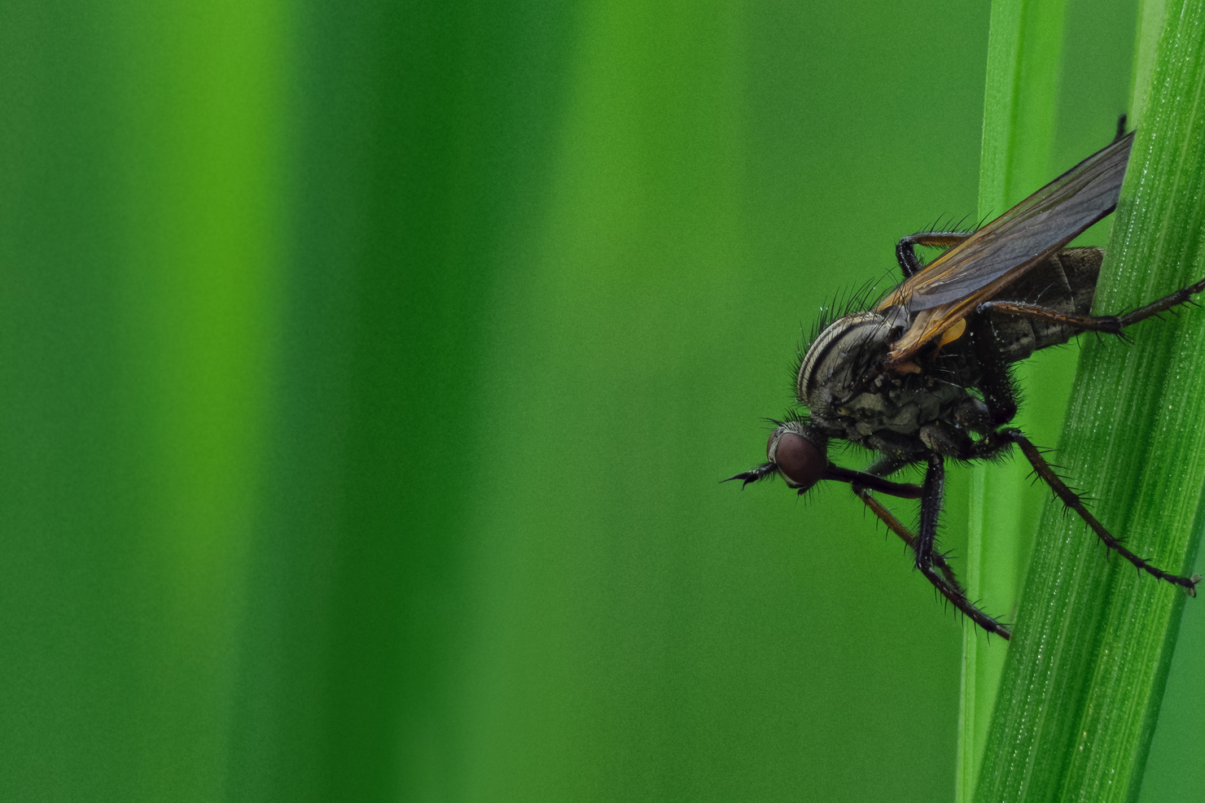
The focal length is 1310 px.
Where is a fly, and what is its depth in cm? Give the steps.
Pixel: (965, 360)
Edge pixels: (805, 490), (1133, 134)
Span in pixels = √((1133 − 805)² + (490 − 134)²) = 484 px
Real span ≈ 1.0 cm
Distance = focal length × real span ÷ span in pixels = 1310 × 1.0 ÷ 484 = 2.7 cm
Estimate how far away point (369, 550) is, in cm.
1.9
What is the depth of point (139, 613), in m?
0.019
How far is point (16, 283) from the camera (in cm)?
1.8
